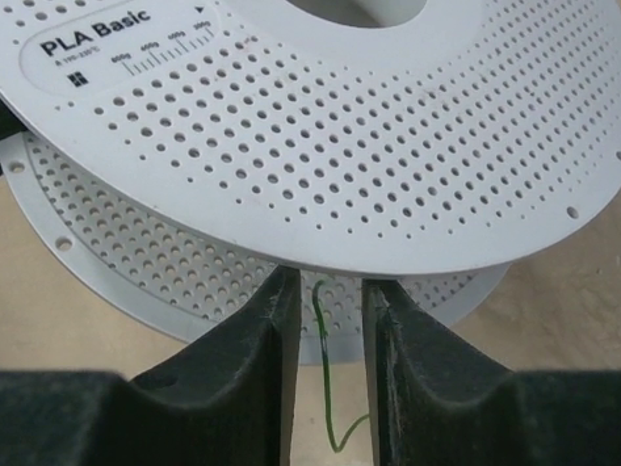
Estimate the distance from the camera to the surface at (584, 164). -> Approx. 142 millimetres
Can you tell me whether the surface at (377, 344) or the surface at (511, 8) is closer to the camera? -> The surface at (377, 344)
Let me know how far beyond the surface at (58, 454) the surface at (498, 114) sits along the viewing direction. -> Approx. 110 millimetres
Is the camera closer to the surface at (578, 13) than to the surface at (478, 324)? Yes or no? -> Yes
